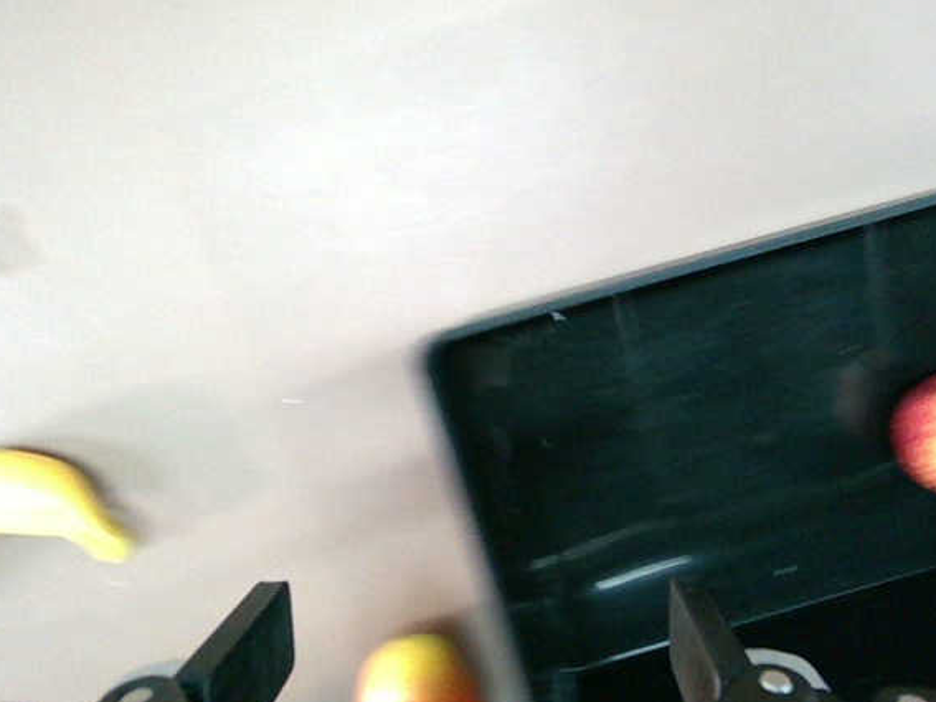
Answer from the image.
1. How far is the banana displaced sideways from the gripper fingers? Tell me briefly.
Approximately 23.0 centimetres to the left.
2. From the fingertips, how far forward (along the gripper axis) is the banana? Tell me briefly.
Approx. 14.8 centimetres.
